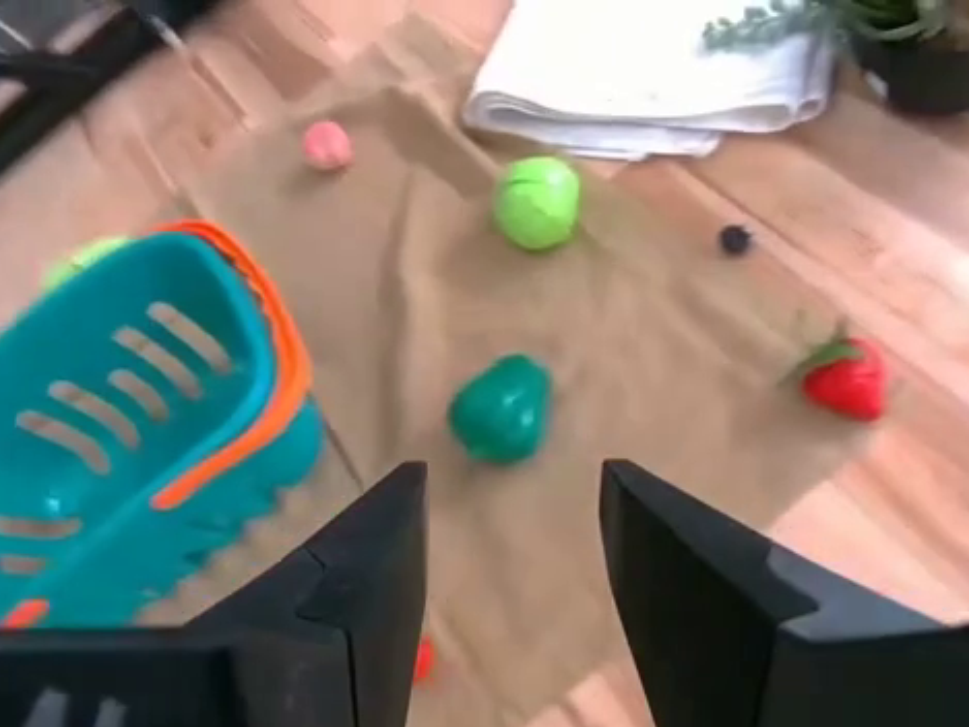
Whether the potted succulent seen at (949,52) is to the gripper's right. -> Yes.
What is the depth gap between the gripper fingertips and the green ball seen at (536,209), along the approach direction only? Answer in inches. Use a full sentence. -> Looking down the gripper's axis, the fingertips are behind the green ball seen at (536,209) by 11.0 in.
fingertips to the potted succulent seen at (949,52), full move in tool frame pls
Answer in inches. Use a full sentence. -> Go 8.2 in to the right, 3.4 in up and 9.1 in forward.
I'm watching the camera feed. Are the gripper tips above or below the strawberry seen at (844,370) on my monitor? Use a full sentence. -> The gripper tips appear below the strawberry seen at (844,370) in the image.
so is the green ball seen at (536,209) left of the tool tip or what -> No.
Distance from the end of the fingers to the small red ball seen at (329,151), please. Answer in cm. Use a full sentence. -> The separation between the fingertips and the small red ball seen at (329,151) measures 41.2 cm.
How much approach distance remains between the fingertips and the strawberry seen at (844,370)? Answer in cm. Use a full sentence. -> The fingertips would draw level with the strawberry seen at (844,370) after a forward move of 17.0 cm.
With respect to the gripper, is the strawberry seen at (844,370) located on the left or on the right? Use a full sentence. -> Relative to the gripper, the strawberry seen at (844,370) is on the right.
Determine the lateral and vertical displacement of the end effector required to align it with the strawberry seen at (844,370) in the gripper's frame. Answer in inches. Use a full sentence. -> It's 6.0 in to the right and 1.7 in down in the gripper's frame.
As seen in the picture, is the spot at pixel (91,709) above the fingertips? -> No.
